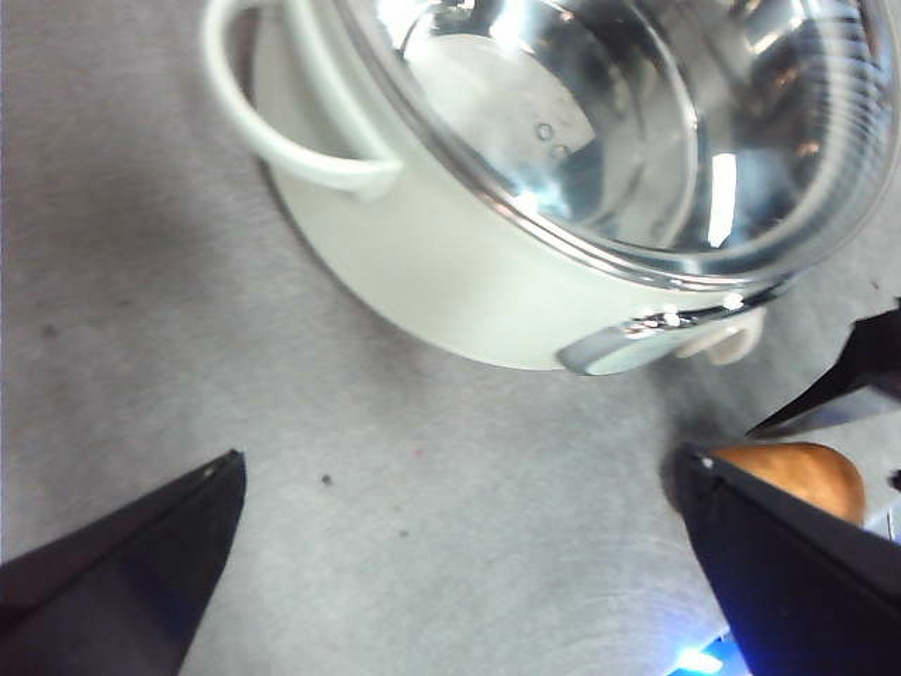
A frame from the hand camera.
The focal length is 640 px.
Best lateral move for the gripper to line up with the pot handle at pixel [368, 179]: left.
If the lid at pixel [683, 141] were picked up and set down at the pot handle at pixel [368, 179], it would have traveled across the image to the left.
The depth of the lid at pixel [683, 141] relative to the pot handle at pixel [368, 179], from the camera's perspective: farther.
